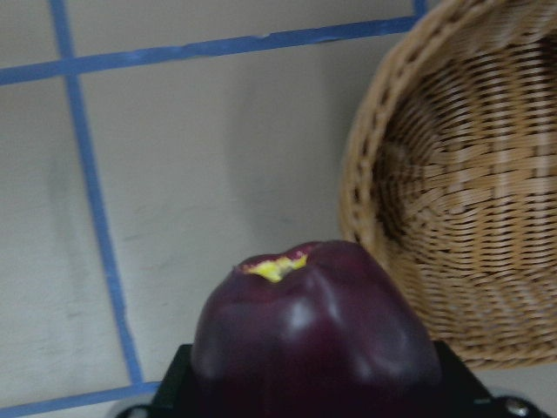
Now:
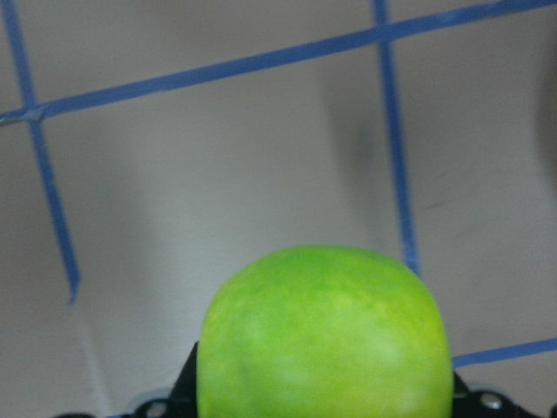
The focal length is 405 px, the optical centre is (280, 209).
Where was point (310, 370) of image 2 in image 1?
moved
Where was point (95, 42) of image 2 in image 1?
out of view
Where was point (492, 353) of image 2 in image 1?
hidden
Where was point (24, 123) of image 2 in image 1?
out of view
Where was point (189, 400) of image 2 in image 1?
on the gripper
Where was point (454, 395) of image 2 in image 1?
on the gripper
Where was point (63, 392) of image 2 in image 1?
out of view
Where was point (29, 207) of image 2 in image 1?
out of view
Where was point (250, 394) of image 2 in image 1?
moved
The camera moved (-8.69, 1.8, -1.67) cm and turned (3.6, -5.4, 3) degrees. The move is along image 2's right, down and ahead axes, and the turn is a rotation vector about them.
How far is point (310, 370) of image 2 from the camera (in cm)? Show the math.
Match in image 1: it moved, so can't triangulate
Depth by eye ≈ 10.9 cm
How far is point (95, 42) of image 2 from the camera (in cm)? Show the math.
Match in image 1: out of view, so can't triangulate
Depth by eye ≈ 28.6 cm
